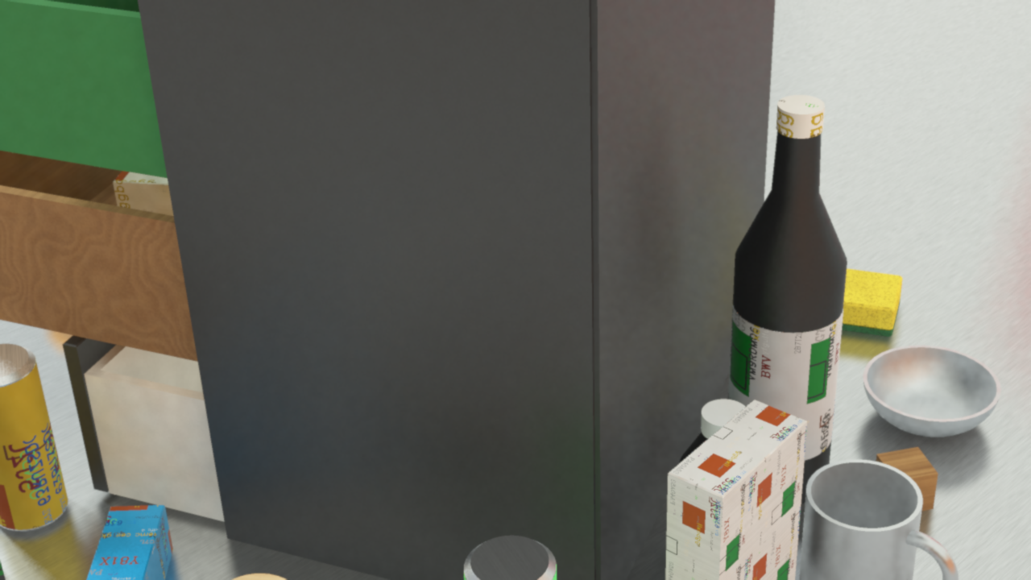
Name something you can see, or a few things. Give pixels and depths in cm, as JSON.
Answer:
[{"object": "bottle", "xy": [791, 289], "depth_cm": 104.2}]

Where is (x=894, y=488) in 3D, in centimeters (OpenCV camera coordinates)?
(25.5, 13.3, 105.5)

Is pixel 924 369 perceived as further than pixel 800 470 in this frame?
Yes

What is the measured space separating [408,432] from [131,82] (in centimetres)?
27.9

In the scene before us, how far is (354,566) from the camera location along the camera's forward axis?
1092 millimetres

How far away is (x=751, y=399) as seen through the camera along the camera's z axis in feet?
3.61

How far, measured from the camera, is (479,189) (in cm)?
89.2

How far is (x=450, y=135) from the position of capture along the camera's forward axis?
0.88 m

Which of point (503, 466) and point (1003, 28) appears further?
point (1003, 28)

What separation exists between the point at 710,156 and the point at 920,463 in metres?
0.27

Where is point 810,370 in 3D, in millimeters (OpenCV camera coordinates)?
(203, 56, 1078)

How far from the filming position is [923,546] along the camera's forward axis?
1.00m

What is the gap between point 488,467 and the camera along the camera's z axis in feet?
3.27

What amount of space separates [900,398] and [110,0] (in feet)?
2.21

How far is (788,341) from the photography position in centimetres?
106.4

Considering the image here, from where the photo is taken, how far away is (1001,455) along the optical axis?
1180 millimetres

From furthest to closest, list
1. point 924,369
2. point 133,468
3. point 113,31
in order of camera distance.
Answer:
point 924,369 > point 133,468 > point 113,31

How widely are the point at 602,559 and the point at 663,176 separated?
24.8cm
